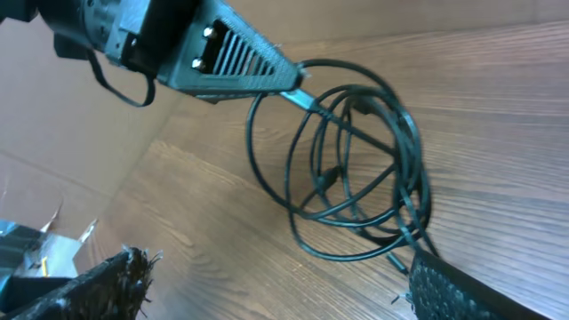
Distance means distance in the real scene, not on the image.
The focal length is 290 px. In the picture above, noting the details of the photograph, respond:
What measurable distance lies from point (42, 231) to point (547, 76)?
114.8 cm

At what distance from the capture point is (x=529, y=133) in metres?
0.346

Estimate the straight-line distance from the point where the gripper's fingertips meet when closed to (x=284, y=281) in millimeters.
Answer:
365

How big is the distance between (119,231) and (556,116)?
35.69 inches

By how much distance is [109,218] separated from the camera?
83.4 cm

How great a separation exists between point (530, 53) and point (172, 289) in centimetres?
69.8

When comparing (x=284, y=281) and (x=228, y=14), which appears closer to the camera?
(x=228, y=14)

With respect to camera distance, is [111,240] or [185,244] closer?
[185,244]

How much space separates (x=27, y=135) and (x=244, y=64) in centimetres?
83.5

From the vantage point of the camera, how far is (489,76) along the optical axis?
1.347 feet

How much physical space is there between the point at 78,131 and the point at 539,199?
99.6 centimetres

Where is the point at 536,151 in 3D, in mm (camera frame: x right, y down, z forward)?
(297, -8, 333)

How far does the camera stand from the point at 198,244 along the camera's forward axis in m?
0.571

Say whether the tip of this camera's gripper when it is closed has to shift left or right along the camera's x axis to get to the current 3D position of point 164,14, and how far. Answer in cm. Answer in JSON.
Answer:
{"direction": "left", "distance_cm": 7.1}

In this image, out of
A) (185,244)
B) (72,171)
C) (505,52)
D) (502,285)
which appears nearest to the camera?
(502,285)

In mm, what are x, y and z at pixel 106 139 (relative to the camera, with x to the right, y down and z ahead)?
(-527, -58, 860)

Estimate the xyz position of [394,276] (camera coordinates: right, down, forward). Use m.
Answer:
(0.138, 0.145, 0.351)

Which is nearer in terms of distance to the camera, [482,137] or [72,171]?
[482,137]

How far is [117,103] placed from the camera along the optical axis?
86.3cm

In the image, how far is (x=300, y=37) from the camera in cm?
72.3

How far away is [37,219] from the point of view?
2.597 ft

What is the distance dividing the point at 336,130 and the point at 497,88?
24.1 cm

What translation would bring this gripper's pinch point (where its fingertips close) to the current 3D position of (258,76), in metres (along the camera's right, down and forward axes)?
(-0.015, -0.088, 0.090)

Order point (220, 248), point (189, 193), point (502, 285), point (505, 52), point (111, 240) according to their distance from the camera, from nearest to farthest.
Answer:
point (502, 285), point (505, 52), point (220, 248), point (189, 193), point (111, 240)

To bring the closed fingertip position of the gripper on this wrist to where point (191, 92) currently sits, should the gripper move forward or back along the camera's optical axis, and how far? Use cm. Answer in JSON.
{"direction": "forward", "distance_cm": 9.6}

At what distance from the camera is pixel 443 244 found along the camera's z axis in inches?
13.34

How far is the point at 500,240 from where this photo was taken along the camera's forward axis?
0.311m
